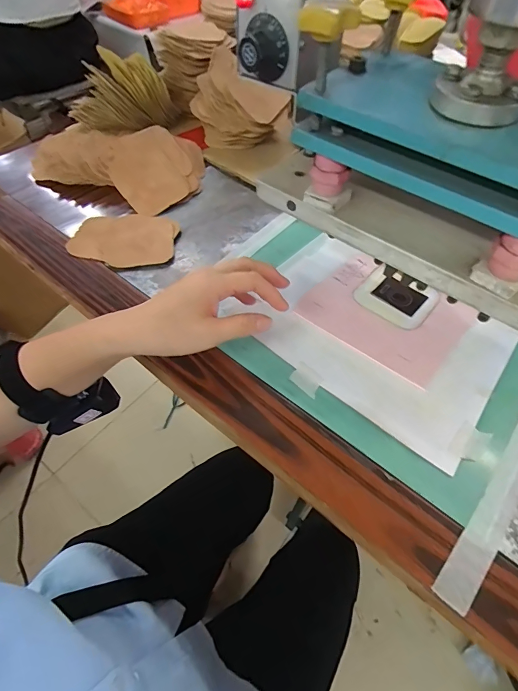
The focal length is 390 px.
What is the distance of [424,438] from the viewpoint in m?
0.336

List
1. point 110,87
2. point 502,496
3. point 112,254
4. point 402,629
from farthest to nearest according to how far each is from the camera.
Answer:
point 402,629
point 110,87
point 112,254
point 502,496

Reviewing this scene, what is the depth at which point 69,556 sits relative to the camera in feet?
1.571

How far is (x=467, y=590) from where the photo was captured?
27.3cm

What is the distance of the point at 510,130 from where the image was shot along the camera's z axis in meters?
0.261

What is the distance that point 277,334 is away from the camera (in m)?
0.394

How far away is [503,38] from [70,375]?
0.385m

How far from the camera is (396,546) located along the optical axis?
0.953 feet

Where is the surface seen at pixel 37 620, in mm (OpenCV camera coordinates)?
(-149, 186, 264)

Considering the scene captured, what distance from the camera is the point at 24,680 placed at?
230 millimetres

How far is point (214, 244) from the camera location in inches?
18.91

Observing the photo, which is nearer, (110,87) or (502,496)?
(502,496)

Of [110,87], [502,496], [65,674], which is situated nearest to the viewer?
[65,674]

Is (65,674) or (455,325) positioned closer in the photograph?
(65,674)

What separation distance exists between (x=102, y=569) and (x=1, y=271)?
0.942 metres

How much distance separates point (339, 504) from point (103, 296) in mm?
321

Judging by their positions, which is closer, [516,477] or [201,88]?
[516,477]

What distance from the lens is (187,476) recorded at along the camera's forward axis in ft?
2.065

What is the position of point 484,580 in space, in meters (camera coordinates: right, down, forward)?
(0.159, 0.166, 0.276)

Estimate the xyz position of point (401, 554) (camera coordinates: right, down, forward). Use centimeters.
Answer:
(10.5, 15.4, 28.8)

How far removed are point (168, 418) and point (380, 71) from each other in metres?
1.001

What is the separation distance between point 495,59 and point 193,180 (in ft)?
1.291

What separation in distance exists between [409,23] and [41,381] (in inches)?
31.90
